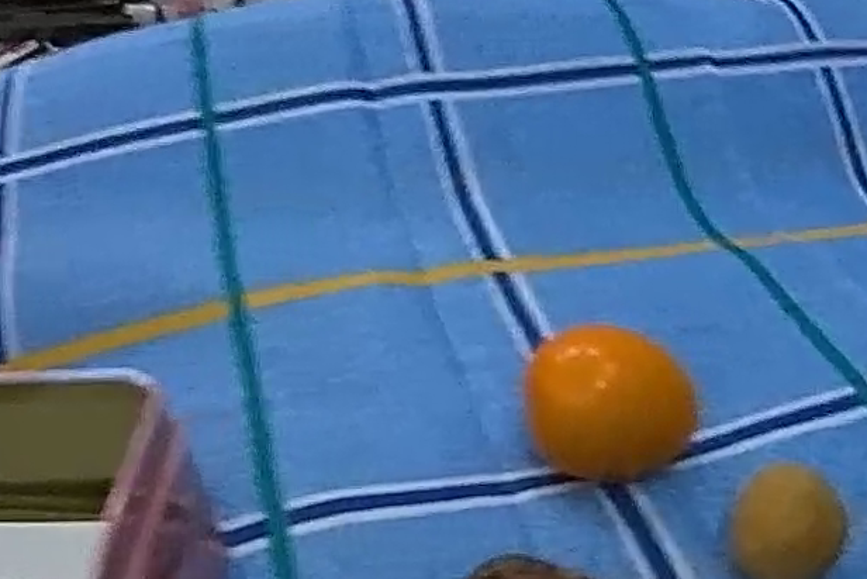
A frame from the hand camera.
The estimated width of the orange at (608,396) is 4.0 cm.
Comparing the orange at (608,396) and the cloth, the smaller distance from the camera belongs to the orange.
The orange at (608,396) and the cloth at (445,173) sit about 12.3 cm from each other.
